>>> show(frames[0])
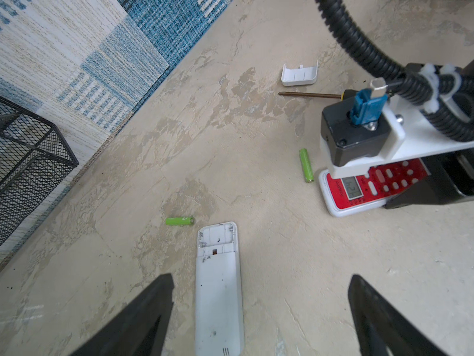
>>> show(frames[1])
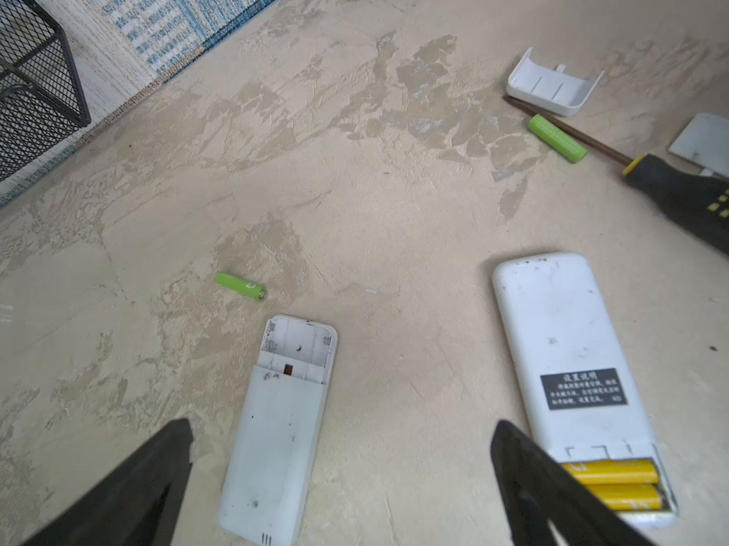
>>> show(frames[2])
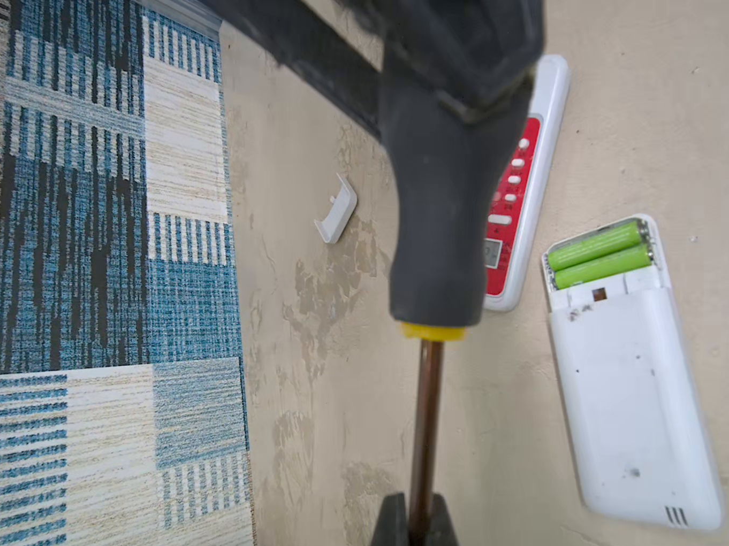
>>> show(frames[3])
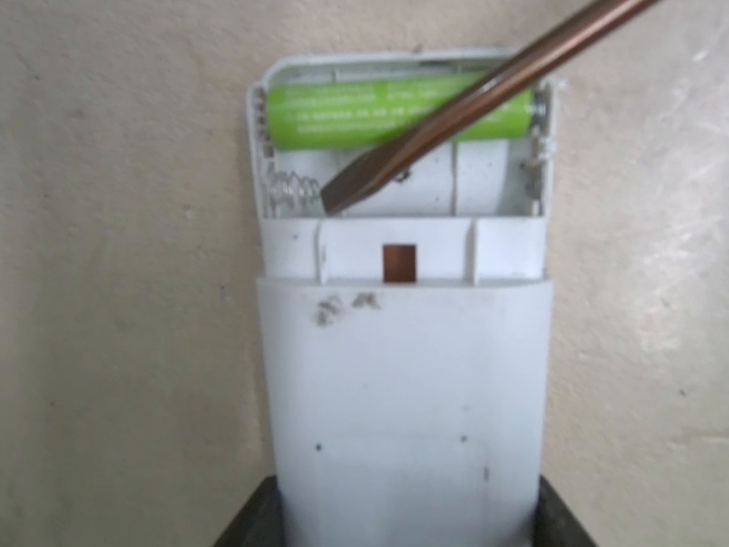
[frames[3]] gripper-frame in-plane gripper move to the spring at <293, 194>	0.019 meters left, then 0.065 meters up
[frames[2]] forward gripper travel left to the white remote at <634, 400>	0.063 meters
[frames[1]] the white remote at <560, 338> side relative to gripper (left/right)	right
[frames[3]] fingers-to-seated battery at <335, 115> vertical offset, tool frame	0.078 meters up
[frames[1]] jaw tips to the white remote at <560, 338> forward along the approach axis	0.077 meters
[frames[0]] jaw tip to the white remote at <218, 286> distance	0.156 meters
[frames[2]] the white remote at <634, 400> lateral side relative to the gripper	right
